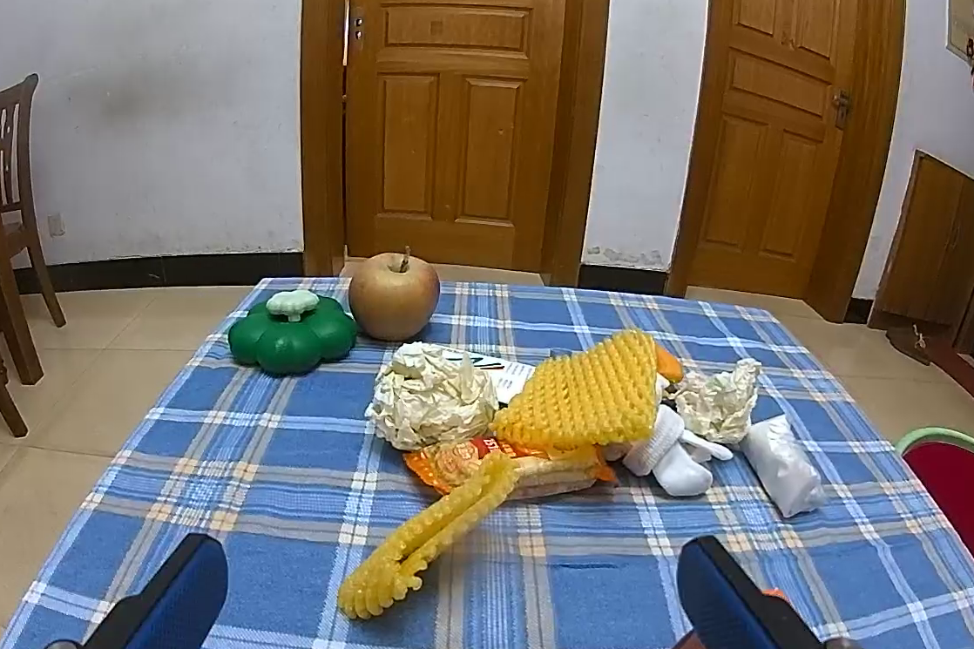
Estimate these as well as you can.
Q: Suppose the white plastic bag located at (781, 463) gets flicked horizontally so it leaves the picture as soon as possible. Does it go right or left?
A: Right.
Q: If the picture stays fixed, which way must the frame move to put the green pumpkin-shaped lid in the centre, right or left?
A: Left.
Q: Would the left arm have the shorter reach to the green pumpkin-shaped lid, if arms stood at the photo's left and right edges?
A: Yes.
